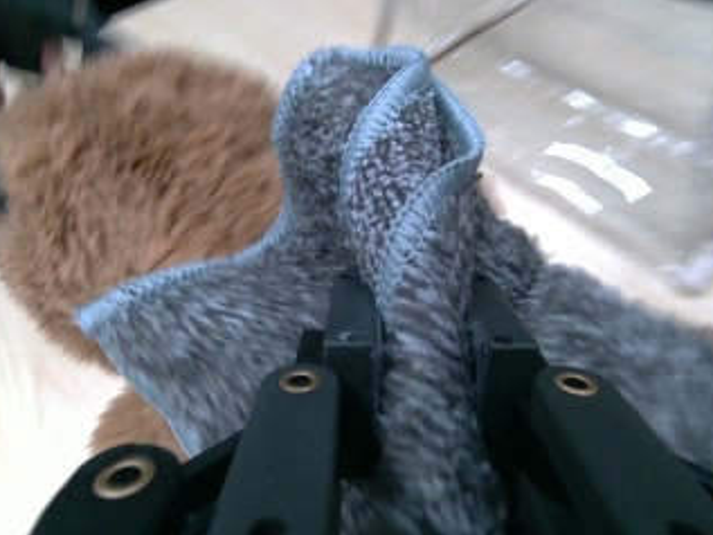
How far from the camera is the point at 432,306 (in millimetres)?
83

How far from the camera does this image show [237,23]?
0.457 m

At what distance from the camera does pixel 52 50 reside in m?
0.211

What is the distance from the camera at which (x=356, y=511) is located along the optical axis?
0.248ft

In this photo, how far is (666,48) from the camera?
35.2 centimetres

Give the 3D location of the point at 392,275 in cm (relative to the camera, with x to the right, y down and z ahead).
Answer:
(0.6, 0.1, 8.6)

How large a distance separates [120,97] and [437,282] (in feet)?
0.432

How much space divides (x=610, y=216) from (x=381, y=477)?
239mm

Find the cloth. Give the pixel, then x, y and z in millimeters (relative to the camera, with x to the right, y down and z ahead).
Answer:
[390, 223], at (6, -8, 90)

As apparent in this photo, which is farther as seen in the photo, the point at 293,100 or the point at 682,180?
the point at 682,180

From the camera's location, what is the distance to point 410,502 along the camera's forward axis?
0.073 m

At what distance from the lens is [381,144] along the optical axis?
0.314 feet

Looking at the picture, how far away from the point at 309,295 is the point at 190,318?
1.16 inches

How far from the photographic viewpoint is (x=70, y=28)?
20.1cm

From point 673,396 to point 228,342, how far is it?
0.094 meters

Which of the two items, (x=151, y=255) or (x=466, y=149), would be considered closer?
(x=466, y=149)

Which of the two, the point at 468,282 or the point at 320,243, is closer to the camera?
the point at 468,282

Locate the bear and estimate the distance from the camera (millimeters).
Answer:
[140, 167], 155 millimeters

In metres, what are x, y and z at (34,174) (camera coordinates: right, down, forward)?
(-0.095, -0.028, 0.144)
